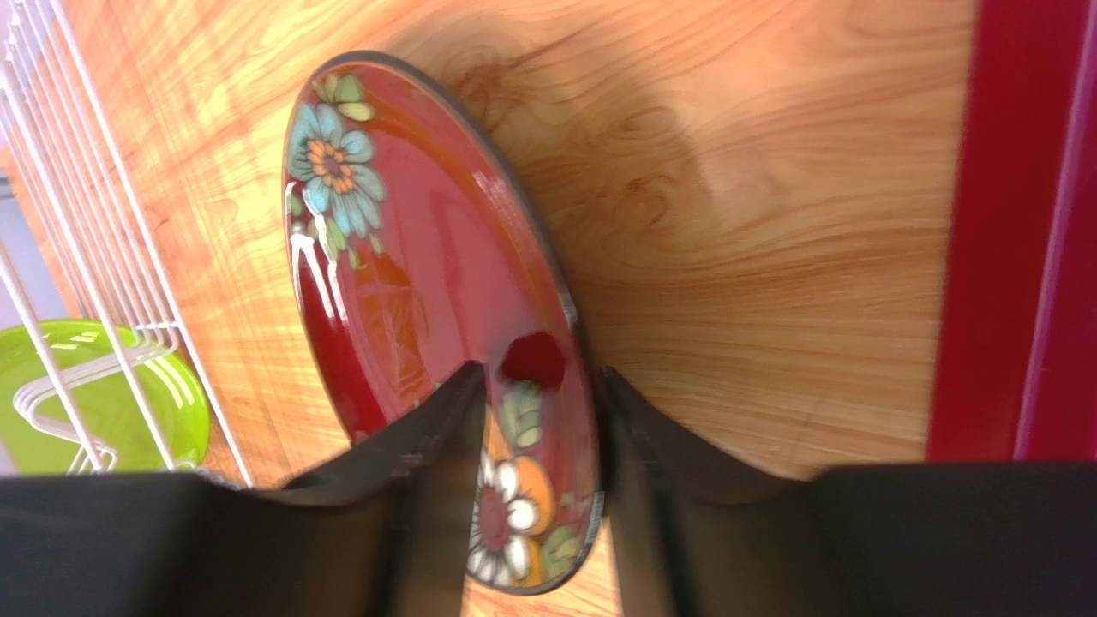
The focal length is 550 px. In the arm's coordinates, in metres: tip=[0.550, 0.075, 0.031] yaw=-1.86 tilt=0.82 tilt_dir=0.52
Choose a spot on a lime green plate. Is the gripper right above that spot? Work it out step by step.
Lime green plate: pixel (44, 455)
Going straight down, the gripper lands at: (539, 370)
Gap right in the image ≈ -0.350 m
Gap up in the image ≈ -0.136 m
Image right, in the arm's axes = (cos(yaw), sin(yaw)) = (cos(-1.86), sin(-1.86)) = (-0.285, -0.958)
Image up, in the arm's axes = (-sin(yaw), cos(yaw)) = (0.958, -0.285)
Move = gap right · image right + gap up · image up = -0.350 · (-0.285, -0.958) + (-0.136) · (0.958, -0.285) = (-0.031, 0.374) m
New position = tip + move = (0.550, 0.075) + (-0.031, 0.374) = (0.519, 0.449) m
Length of the move = √((-0.031)² + 0.374²) = 0.375 m
Lined up (within 0.02 m)? 0.375 ≥ 0.02, so no
